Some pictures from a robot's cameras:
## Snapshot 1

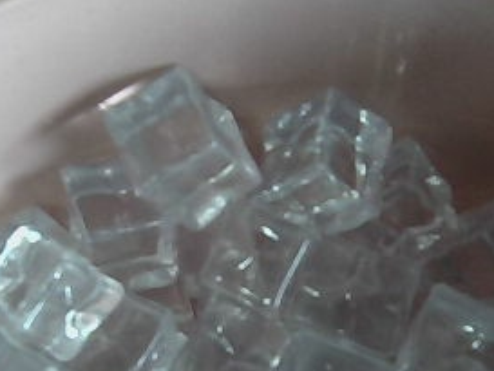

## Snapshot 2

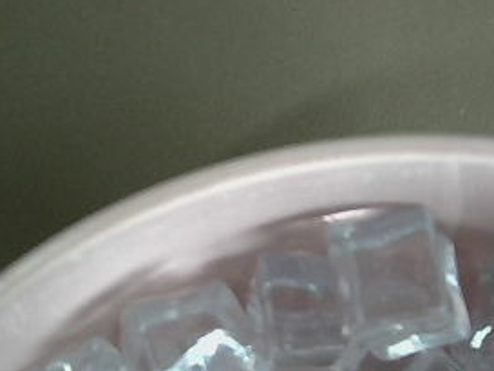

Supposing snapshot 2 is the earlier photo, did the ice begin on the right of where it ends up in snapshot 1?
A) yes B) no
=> A)
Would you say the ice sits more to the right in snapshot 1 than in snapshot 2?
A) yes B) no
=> B)
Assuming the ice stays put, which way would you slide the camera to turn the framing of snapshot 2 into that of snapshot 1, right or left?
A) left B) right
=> B)
